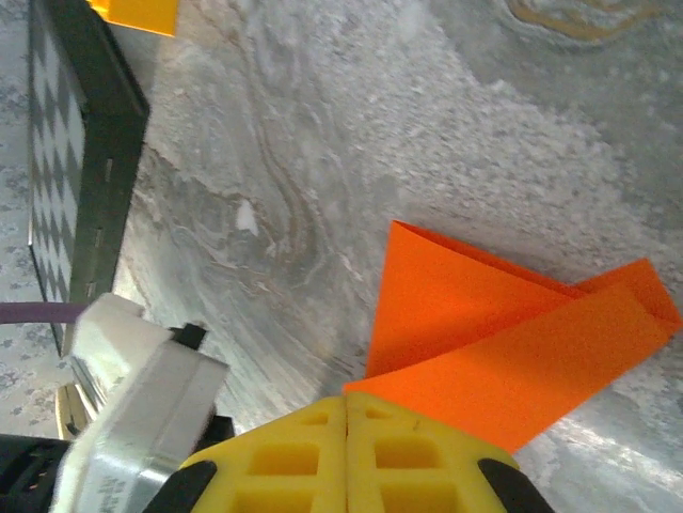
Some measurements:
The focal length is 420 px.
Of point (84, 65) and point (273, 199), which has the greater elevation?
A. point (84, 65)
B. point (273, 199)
A
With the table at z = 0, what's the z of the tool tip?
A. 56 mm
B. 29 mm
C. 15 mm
A
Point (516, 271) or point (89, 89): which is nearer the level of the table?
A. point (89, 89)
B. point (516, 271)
B
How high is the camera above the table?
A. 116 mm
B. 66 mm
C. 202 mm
A
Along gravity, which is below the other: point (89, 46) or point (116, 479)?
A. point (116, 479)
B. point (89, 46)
B
